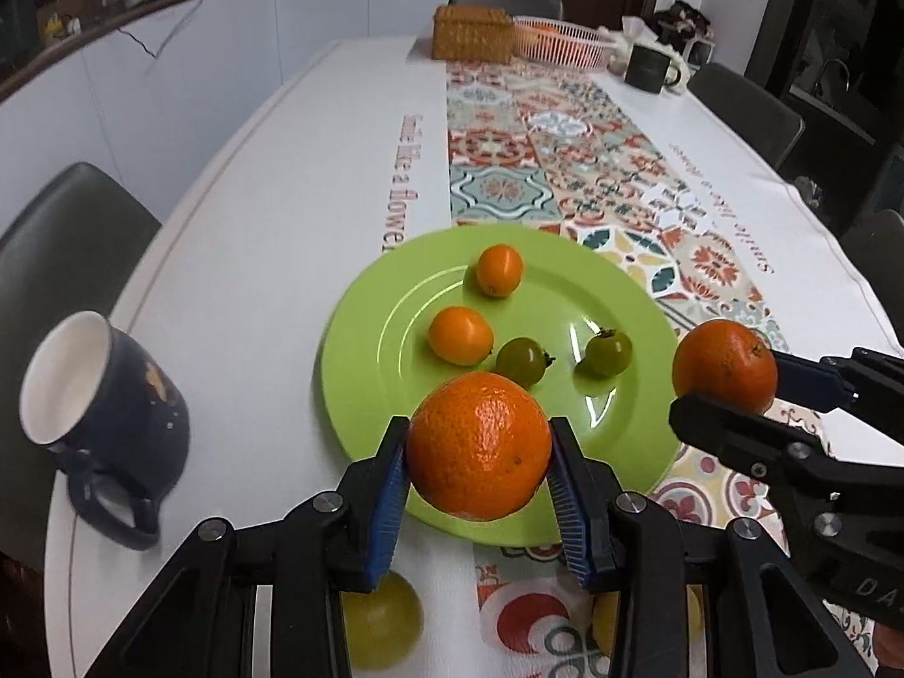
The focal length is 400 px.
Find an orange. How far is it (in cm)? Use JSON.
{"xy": [477, 437], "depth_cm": 9.2}
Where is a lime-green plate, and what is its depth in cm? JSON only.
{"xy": [379, 366], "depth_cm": 22.1}
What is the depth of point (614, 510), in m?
0.074
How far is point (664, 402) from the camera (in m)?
0.216
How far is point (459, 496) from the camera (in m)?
0.091
